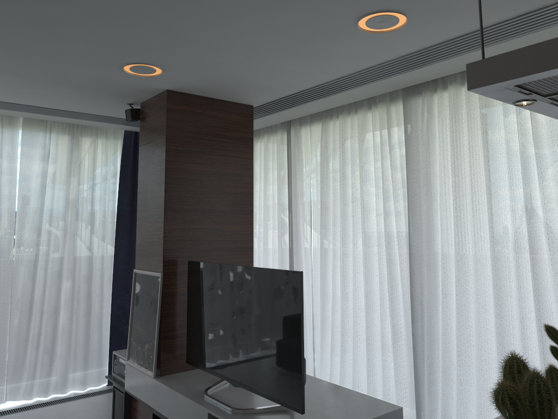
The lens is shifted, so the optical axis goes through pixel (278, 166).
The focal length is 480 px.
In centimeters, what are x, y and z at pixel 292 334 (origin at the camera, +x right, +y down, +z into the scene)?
(7, 87, 251)

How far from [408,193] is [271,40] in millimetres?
1645

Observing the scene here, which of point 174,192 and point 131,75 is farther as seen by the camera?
point 174,192

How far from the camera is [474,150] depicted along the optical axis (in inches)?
127

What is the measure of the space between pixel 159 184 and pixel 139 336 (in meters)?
1.15

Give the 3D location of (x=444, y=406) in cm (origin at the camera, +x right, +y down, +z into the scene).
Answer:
(111, 161, 323)

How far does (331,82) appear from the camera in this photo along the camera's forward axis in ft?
11.3

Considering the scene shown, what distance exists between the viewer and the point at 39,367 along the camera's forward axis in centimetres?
439

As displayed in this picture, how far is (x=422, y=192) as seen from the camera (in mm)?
3547

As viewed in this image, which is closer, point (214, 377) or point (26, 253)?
point (214, 377)

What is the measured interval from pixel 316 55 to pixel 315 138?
1625 mm

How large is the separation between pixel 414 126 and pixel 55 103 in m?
2.90

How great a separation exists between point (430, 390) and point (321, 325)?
1.13 metres

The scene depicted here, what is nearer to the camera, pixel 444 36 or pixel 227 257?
pixel 444 36

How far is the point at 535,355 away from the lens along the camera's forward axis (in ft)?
9.33

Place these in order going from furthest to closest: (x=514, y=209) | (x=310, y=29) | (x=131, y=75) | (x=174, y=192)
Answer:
1. (x=174, y=192)
2. (x=131, y=75)
3. (x=514, y=209)
4. (x=310, y=29)

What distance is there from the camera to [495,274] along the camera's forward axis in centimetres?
300

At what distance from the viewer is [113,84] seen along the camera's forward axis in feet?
11.4

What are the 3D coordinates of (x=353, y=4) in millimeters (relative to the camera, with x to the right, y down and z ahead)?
(353, -761, 2266)

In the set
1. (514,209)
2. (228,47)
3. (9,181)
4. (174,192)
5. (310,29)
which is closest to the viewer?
(310,29)

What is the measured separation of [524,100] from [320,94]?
2675 millimetres

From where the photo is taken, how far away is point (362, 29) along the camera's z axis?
2543mm

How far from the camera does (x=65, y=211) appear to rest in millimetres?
4608
